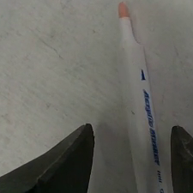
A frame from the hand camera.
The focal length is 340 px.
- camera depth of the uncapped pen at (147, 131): 151 mm.
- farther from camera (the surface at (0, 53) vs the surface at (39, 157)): The surface at (0, 53).
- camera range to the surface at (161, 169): 150 mm.
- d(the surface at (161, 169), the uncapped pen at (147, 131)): 19 mm.
